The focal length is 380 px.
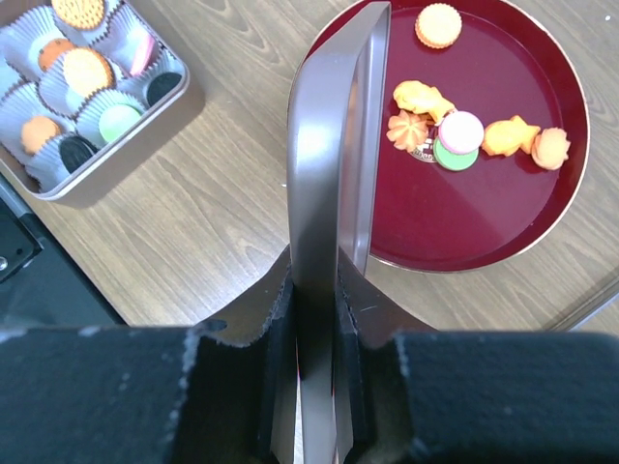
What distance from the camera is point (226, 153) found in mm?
417

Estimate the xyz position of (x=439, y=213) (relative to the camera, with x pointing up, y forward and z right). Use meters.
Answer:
(0.003, 0.398, 0.146)

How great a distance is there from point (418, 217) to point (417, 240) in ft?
0.079

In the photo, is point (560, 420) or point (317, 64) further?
point (317, 64)

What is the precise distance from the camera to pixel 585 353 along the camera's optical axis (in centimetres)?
3.5

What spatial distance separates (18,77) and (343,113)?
463mm

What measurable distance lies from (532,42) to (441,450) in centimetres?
47.4

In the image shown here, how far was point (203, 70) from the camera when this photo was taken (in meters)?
0.440

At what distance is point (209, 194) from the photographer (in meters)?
0.405

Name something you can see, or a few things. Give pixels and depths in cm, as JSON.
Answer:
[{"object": "metallic lid", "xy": [334, 193], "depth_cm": 9.0}]

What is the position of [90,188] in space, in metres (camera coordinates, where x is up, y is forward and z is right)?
(0.026, 0.373, -0.210)

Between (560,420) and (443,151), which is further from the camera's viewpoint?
(443,151)

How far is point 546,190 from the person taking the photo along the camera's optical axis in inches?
15.64

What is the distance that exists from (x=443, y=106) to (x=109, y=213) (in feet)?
1.193

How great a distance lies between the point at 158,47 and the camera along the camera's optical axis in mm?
405

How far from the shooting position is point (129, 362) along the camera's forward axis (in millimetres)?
36

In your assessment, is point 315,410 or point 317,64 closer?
point 317,64

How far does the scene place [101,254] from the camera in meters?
0.390
